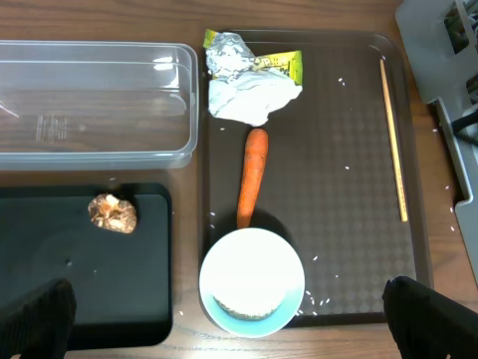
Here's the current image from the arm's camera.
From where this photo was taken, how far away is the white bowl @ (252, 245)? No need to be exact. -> 383 millimetres
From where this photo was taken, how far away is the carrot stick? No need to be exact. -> 418 millimetres
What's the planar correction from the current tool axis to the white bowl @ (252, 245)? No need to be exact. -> 25 millimetres right, then 166 millimetres down
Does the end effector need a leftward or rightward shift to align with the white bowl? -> right
